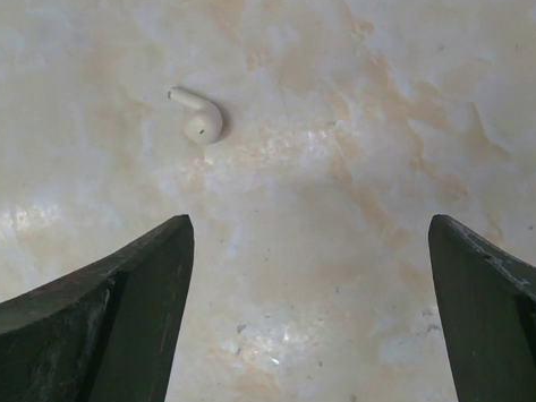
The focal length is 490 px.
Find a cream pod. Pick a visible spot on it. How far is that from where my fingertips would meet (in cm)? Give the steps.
Where the fingertips would meet: pixel (311, 227), depth ≈ 14.9 cm
Cream pod: pixel (205, 122), depth ≈ 22.3 cm
Forward = object depth - fingertip depth = 22.3 - 14.9 = 7.4 cm
Right of the fingertips ≈ -5.0 cm
Down from the fingertips ≈ -3.7 cm
Total distance = sqrt(forward^2 + right^2 + down^2) = sqrt(7.4^2 + (-5.0)^2 + (-3.7)^2) = 9.7 cm
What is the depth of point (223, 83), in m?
0.226
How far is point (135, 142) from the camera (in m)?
0.234
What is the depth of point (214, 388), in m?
0.235
